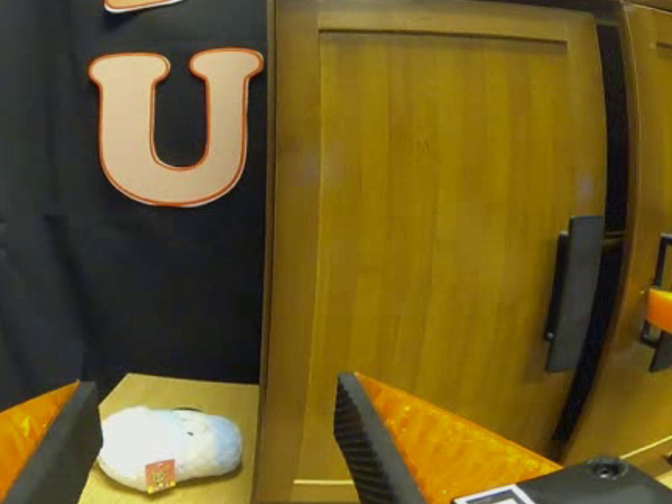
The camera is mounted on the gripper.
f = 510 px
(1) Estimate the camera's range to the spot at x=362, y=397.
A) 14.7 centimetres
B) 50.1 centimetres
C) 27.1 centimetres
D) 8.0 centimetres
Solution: A
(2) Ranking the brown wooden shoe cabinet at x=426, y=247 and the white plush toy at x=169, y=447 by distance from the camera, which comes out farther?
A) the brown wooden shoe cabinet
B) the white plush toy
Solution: B
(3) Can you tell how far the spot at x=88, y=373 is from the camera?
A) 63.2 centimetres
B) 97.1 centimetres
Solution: B
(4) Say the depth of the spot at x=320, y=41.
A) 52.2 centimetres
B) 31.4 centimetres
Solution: B
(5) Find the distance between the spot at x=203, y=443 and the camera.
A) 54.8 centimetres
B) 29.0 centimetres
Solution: A
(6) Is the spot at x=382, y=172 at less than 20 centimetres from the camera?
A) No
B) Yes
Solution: A
